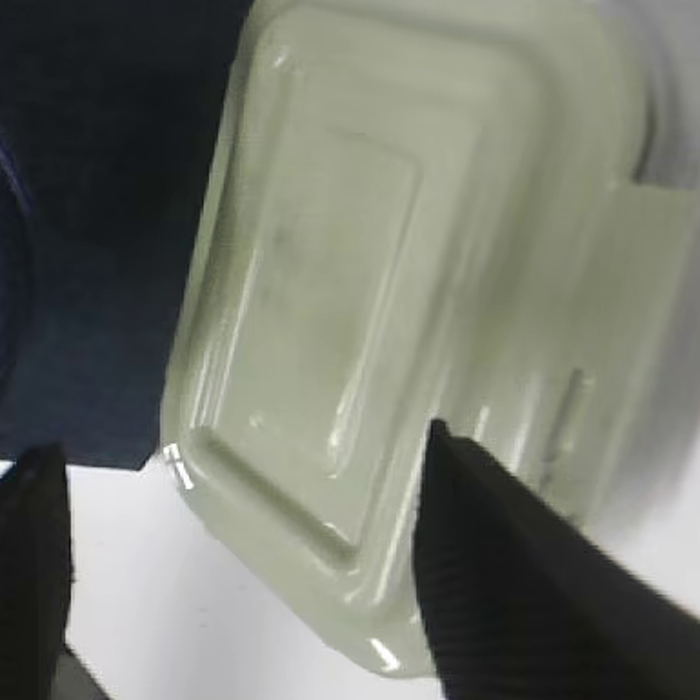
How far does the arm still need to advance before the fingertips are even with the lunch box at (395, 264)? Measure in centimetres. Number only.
5.9
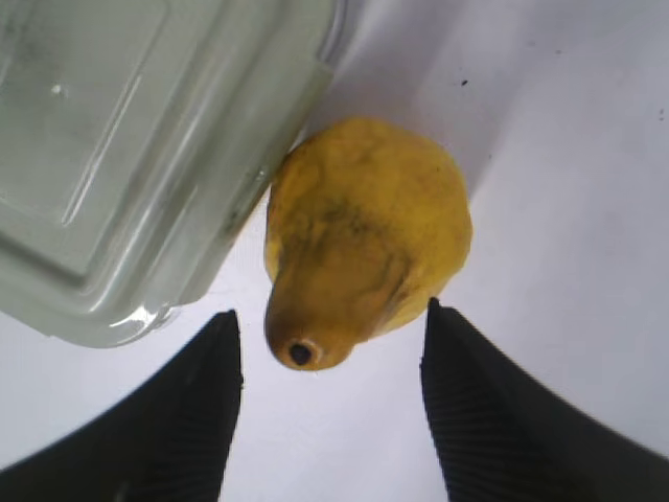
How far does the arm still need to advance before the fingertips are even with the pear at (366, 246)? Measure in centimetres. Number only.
2.4
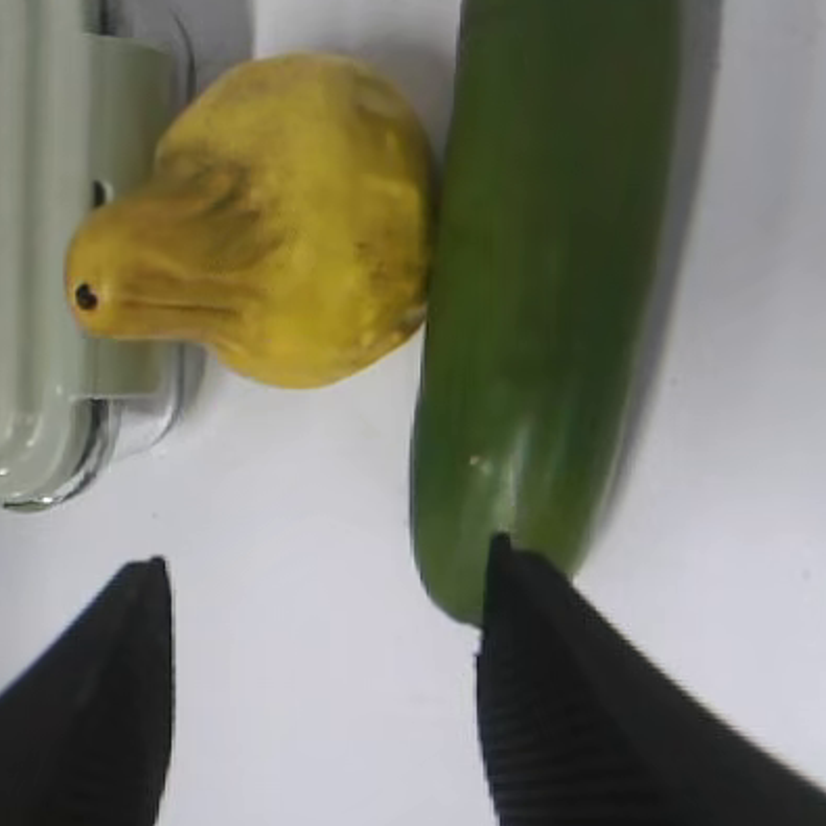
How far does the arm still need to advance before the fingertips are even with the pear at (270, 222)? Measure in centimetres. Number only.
10.0
